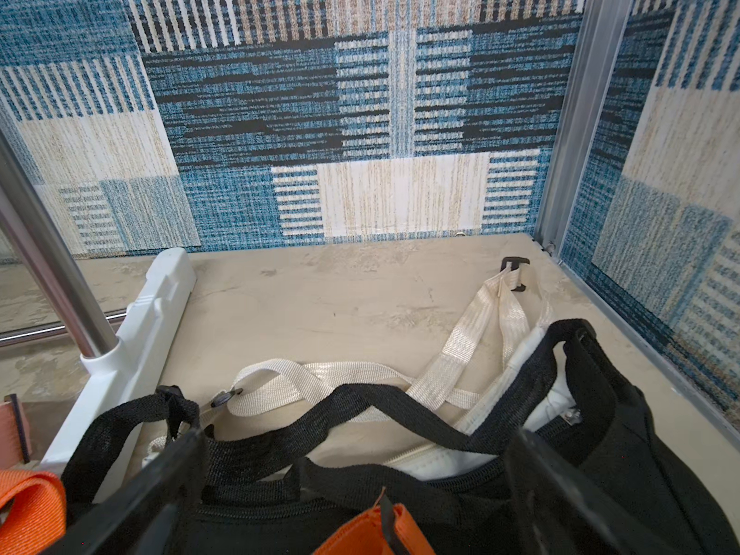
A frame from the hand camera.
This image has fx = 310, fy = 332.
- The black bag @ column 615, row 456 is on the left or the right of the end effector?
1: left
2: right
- 2
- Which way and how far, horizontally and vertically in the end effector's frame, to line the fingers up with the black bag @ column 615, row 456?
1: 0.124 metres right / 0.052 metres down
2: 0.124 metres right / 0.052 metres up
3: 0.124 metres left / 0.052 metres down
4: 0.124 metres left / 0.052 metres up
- 1
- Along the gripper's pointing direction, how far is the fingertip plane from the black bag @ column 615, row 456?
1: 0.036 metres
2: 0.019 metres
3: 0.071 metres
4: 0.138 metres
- 1
